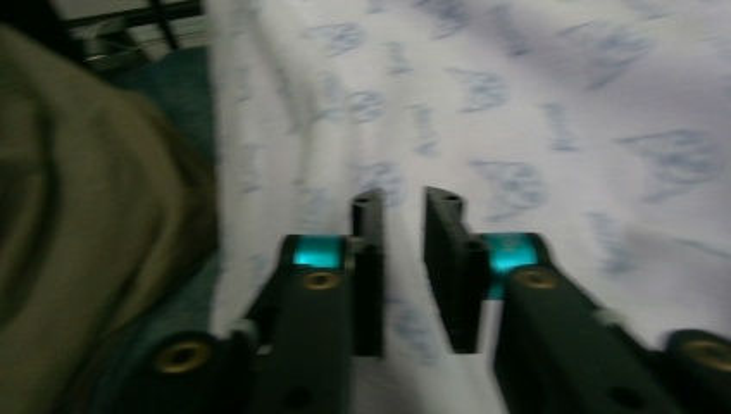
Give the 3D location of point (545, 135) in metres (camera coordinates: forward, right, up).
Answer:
(0.159, 0.078, 0.031)

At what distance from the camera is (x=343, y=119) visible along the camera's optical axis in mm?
172

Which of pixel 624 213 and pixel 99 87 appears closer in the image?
pixel 624 213

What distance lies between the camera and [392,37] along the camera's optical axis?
0.20 m

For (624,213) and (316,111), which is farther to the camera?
(316,111)

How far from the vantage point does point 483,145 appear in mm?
159

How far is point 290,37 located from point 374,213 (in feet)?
0.50

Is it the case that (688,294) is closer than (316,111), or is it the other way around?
(688,294)

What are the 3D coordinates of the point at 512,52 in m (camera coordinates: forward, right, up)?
(0.185, 0.074, 0.077)

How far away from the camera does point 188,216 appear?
24.2cm

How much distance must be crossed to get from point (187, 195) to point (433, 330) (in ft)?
0.64

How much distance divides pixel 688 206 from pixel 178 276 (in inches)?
10.18

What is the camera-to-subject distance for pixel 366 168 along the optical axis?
0.16 metres

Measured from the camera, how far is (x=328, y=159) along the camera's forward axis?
0.532 ft

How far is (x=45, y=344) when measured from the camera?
0.17 m

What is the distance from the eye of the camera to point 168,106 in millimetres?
309

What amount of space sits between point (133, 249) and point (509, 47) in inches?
9.24

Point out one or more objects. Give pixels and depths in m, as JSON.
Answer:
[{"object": "cloth", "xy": [537, 104], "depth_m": 0.168}]
